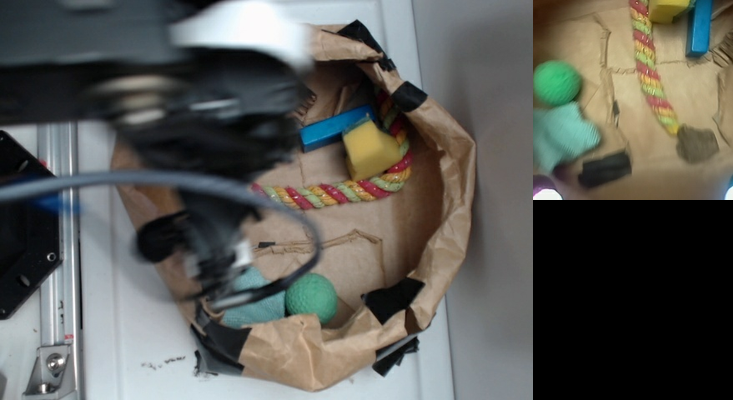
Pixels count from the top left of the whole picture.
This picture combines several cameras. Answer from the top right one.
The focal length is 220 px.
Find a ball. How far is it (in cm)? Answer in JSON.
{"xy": [556, 81], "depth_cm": 18.9}
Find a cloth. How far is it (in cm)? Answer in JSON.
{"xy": [558, 135], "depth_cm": 19.3}
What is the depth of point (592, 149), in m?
0.217
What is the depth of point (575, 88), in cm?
20.3
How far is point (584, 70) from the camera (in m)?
0.223
